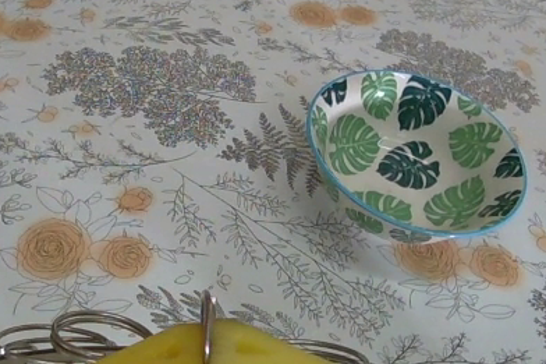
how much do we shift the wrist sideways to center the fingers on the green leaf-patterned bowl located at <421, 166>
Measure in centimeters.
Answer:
Right by 14.1 centimeters.
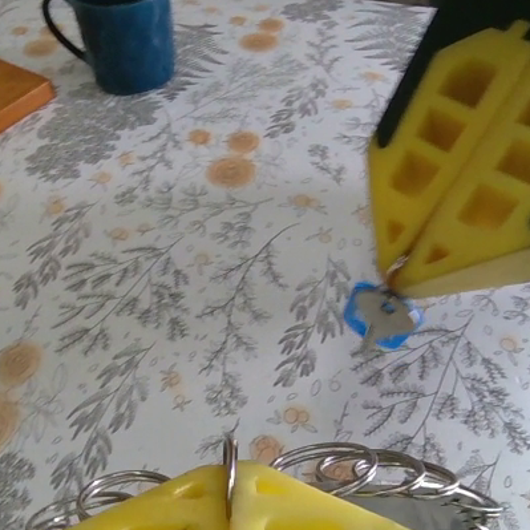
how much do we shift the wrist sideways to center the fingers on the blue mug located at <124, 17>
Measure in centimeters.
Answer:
Left by 8.5 centimeters.
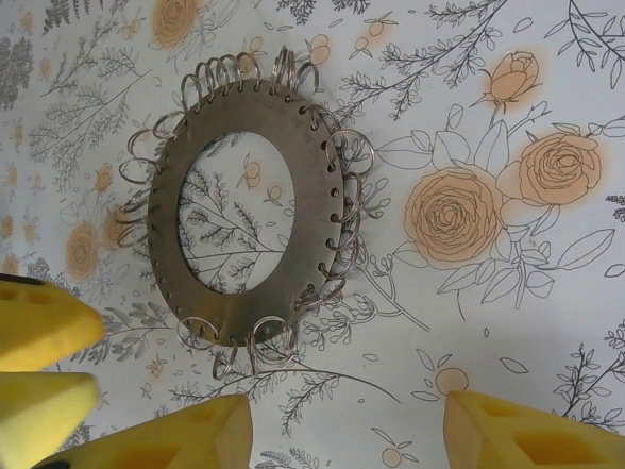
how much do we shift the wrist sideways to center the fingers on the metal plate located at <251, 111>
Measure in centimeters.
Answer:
Left by 4.8 centimeters.
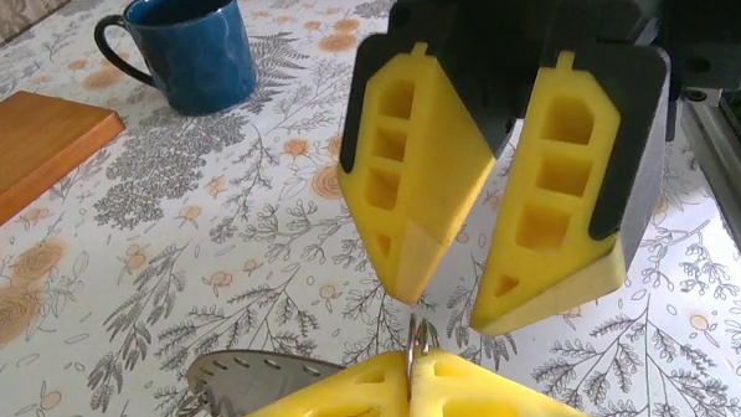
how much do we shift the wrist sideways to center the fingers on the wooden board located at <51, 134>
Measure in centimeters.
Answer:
Left by 28.5 centimeters.
